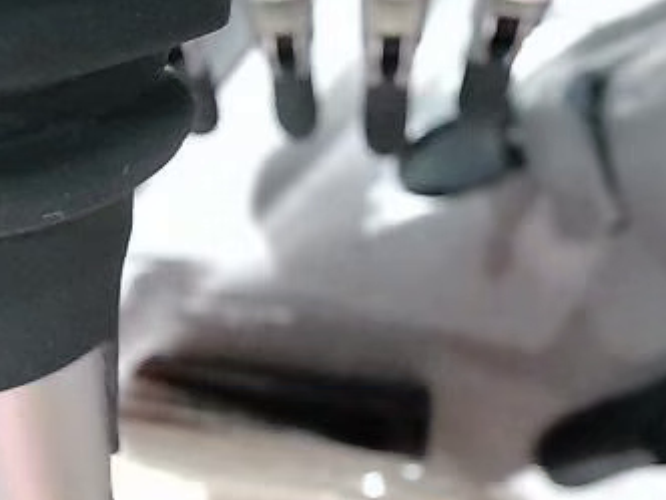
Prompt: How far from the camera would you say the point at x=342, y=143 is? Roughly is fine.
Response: 0.58 meters

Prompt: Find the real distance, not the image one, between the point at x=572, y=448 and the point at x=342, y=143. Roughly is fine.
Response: 0.35 meters

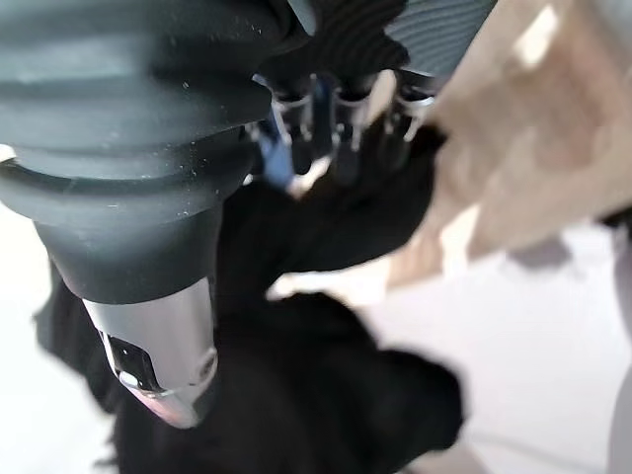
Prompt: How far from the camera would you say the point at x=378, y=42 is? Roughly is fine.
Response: 0.08 meters

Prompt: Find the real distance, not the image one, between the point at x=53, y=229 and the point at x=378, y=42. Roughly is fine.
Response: 0.09 meters

